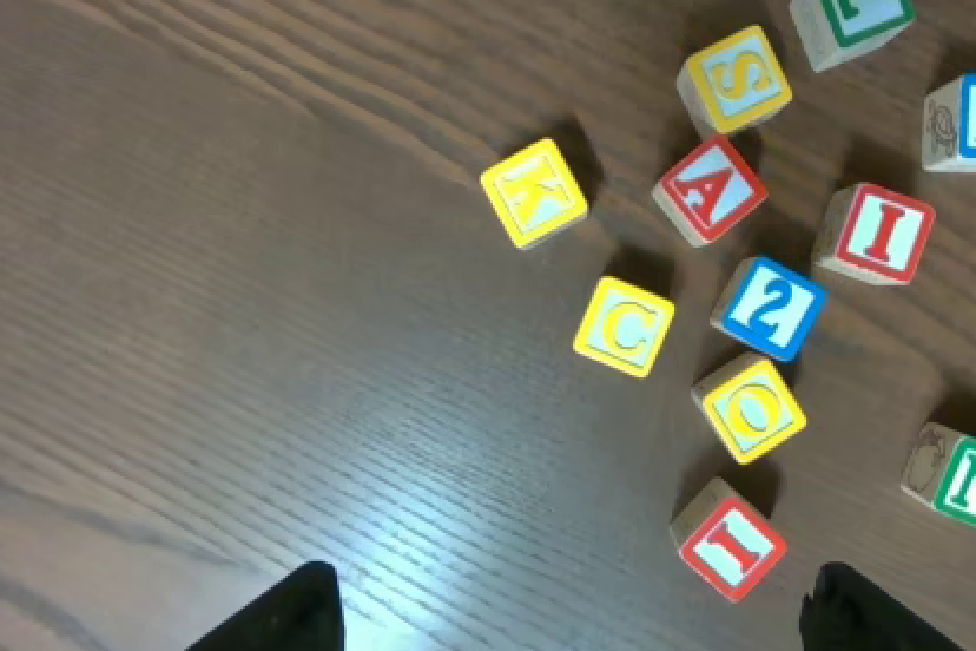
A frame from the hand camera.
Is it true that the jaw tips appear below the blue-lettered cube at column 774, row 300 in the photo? Yes.
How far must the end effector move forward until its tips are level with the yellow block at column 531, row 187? I'd say 20.0 centimetres.
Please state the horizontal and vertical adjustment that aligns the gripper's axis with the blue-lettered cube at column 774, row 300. Move the gripper 7.5 centimetres to the right and 3.8 centimetres down.
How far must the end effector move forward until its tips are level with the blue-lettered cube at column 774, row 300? I'd say 18.4 centimetres.
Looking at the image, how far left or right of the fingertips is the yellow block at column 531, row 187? 1.2 centimetres to the left or so.
